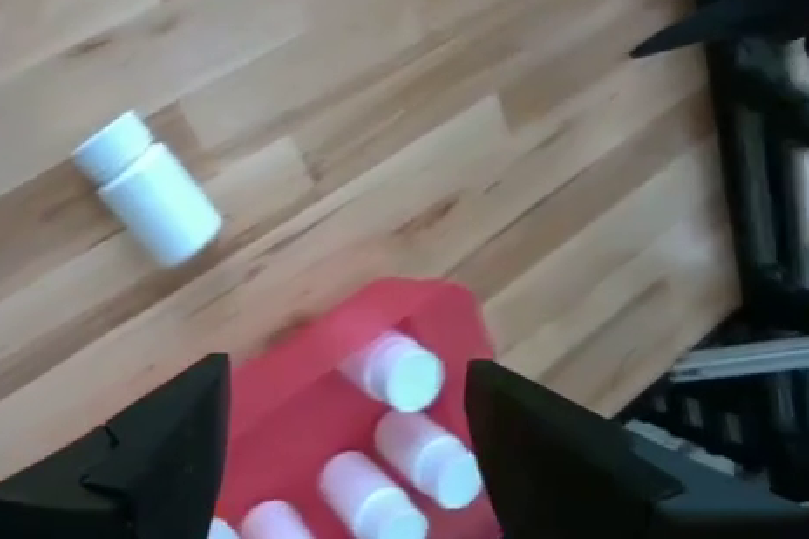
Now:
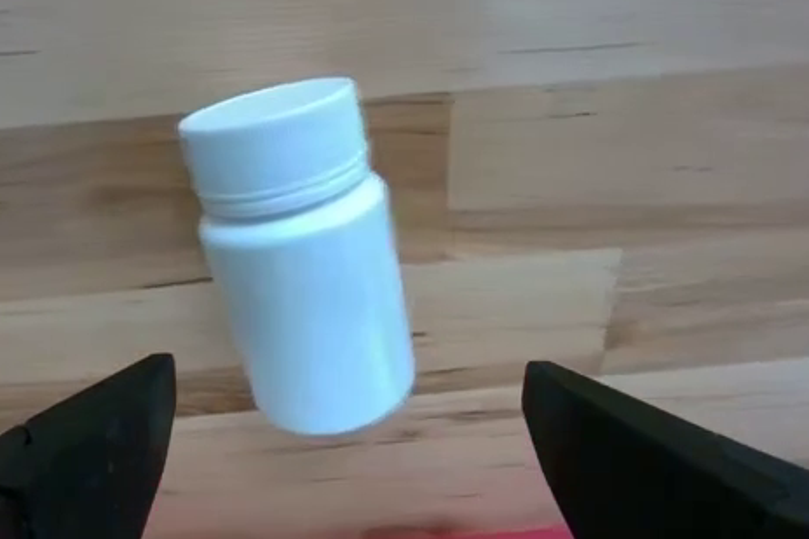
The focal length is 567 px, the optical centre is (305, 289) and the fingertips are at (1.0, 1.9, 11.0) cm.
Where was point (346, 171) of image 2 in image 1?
[144, 140]
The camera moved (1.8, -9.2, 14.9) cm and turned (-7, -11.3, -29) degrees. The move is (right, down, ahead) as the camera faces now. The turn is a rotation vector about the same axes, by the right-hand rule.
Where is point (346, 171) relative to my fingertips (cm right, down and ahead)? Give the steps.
Same point in image 1: (144, 140)
Lens distortion: small
Corrected for the turn = (144, 140) rotated by (7, 11.3, 29) degrees = (362, 36)
Disparity in y = 36 - 171 = -135 px
Pixels from centre = 36 - 289 = -253 px
Depth = (focal length * move down - pixels from centre * move ahead) / disparity = (567 * (-9.2) - (-253) * 14.9) / (-135) = (-5216.4 - (-3769.7)) / (-135) = -1446.7 / (-135) = 10.7 cm
Right of the camera = (x - centre x) * depth / focal length = (346 - 305) * 10.7 / 567 = 0.8 cm
Down from the camera = (y - centre y) * depth / focal length = (171 - 289) * 10.7 / 567 = -2.2 cm
From the fingertips = (right, down, depth) - fingertips = (0.8, -2.2, 10.7) - (1.0, 1.9, 11.0) = (-0.2, -4.1, -0.3) cm
Between the fingers? no
